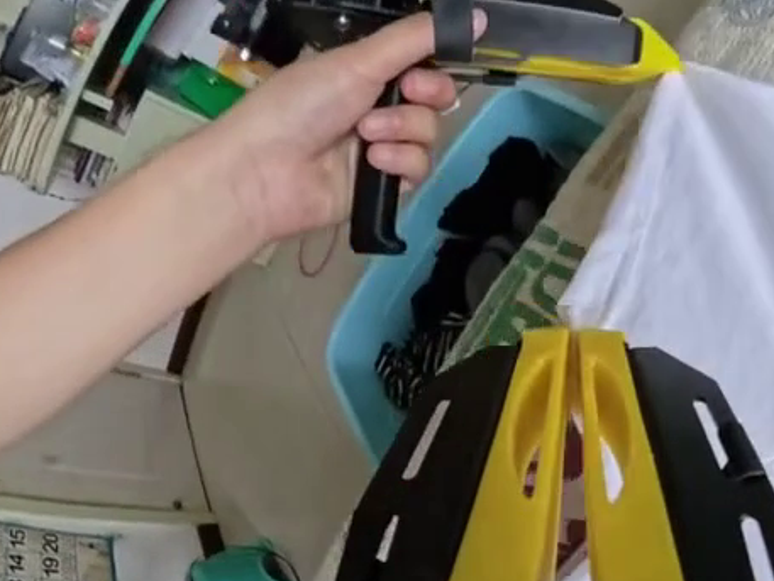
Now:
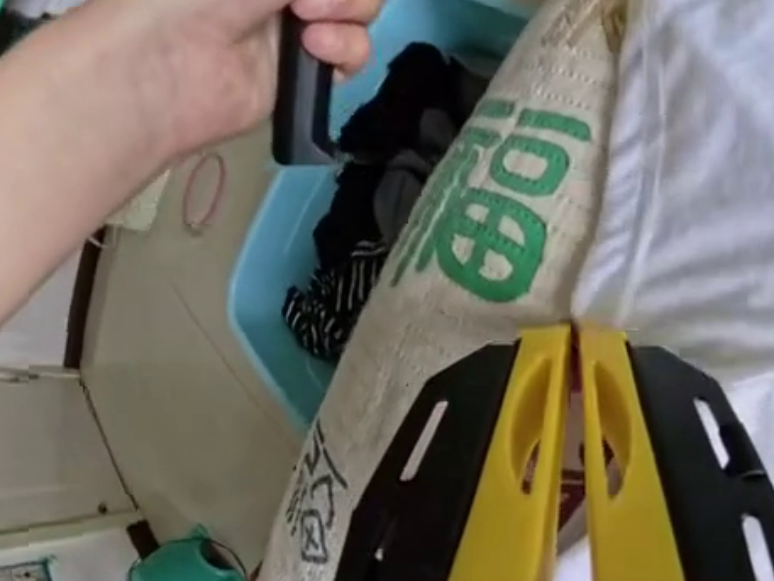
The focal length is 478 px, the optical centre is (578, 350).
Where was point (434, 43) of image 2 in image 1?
[531, 138]
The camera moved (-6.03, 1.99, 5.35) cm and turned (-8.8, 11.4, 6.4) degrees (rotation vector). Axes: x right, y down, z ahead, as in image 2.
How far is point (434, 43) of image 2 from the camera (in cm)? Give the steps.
Same point in image 1: (531, 138)
Lens distortion: too large to triangulate
Estimated depth: about 79.4 cm
